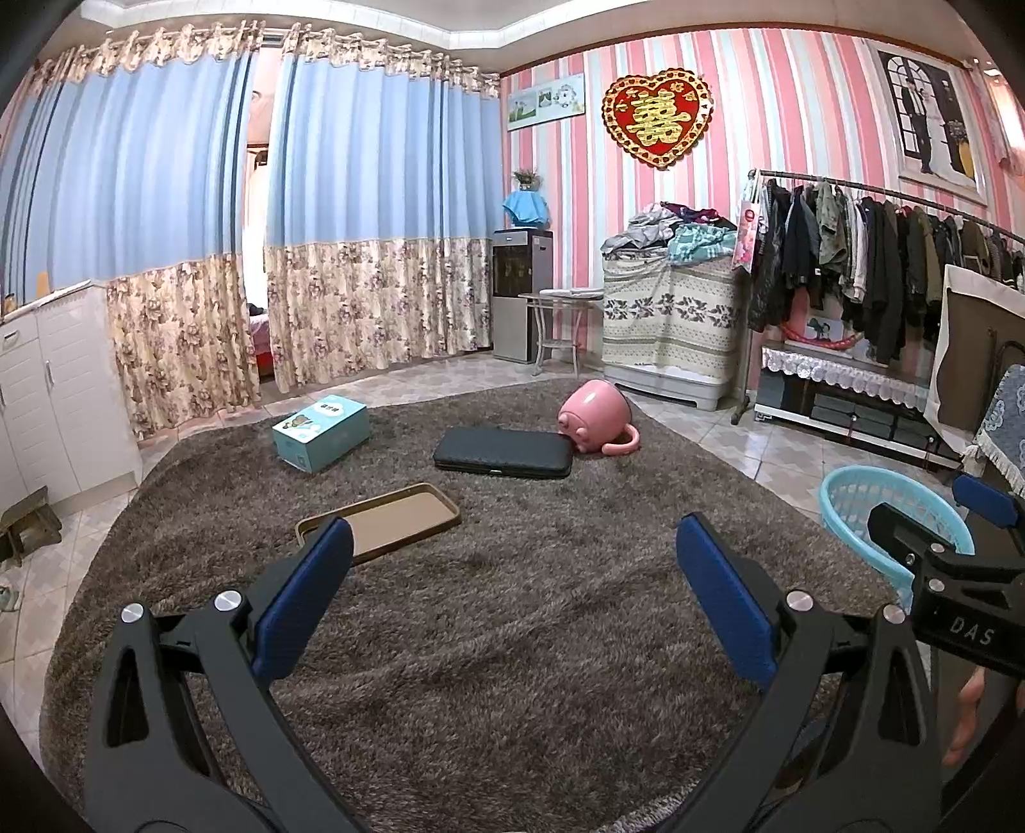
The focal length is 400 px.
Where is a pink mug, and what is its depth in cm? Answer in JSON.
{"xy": [595, 420], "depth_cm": 45.7}
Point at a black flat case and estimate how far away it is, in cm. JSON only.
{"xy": [503, 452], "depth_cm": 44.7}
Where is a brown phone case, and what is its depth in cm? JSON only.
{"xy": [384, 523], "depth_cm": 34.4}
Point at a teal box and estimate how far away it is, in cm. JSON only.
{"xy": [321, 432], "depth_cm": 41.8}
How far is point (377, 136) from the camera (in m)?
2.147
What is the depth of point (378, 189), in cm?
230.4
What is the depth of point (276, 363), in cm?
214.5
